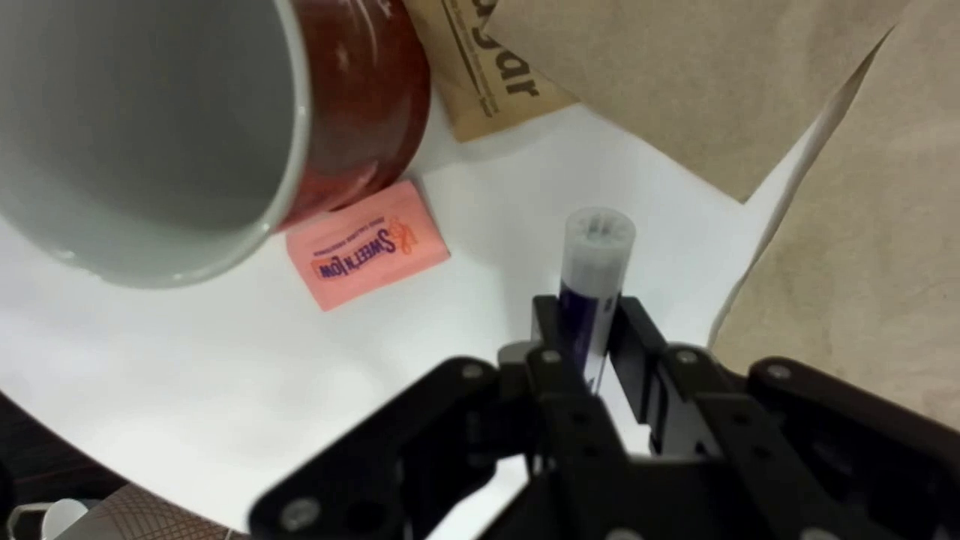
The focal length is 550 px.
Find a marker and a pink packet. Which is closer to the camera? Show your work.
Marker: pixel (601, 231), depth ≈ 14.7 cm
Pink packet: pixel (358, 250), depth ≈ 21.2 cm
Depths: 14.7 < 21.2
Closer to the camera: marker
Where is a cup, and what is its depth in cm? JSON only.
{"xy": [211, 117], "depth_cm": 18.7}
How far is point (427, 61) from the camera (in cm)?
18.4
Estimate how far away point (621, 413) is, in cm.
22.2
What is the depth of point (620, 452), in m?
0.089
